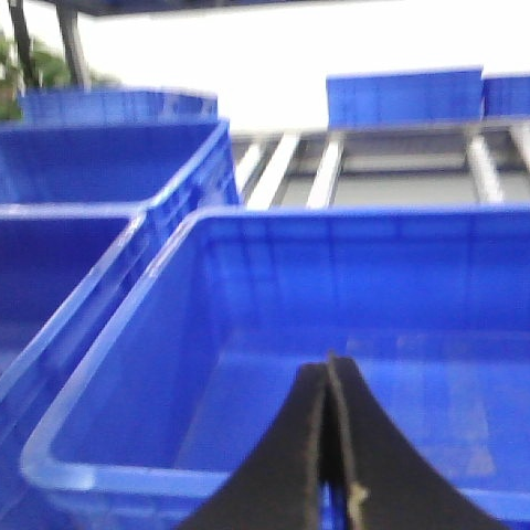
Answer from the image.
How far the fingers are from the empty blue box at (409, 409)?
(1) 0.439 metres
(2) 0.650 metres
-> (1)
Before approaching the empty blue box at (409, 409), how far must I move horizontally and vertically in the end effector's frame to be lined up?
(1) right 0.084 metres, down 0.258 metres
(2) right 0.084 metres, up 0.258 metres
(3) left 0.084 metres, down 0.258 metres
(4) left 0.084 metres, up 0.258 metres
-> (1)
